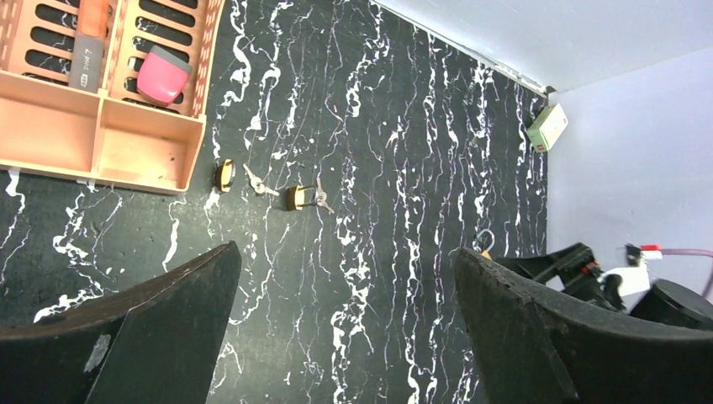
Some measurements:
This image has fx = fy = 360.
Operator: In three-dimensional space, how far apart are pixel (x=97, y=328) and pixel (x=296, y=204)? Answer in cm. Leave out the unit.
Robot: 39.2
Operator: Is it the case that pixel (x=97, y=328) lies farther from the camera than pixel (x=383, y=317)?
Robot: No
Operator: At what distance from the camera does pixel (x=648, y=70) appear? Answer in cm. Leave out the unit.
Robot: 72.8
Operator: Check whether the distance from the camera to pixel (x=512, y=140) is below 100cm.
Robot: Yes
